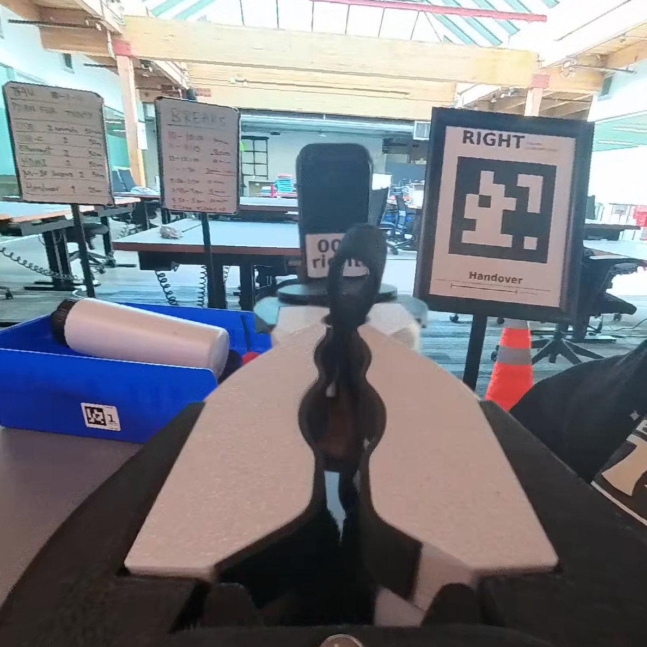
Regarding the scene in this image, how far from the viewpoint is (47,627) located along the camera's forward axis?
0.181 ft

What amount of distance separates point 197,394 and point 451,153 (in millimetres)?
519

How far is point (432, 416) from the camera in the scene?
8.8 cm

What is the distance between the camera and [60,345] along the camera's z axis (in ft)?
1.887

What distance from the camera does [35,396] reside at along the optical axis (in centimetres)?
48.1

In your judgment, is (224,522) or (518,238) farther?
(518,238)

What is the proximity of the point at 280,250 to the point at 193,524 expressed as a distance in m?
1.773

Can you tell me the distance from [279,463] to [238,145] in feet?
5.179

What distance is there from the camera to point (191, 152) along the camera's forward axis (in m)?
1.474

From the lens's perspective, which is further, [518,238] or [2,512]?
[518,238]

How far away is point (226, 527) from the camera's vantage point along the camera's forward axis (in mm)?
67

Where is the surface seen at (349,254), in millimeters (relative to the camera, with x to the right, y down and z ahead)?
(9, -23, 151)

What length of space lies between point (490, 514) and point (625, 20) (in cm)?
688.2

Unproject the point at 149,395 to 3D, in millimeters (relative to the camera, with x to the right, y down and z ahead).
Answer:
(-174, 75, 450)

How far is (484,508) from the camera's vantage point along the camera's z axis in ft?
0.222

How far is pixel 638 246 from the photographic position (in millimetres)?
2711

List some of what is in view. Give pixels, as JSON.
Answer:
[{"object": "thin black cord", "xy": [354, 299]}]
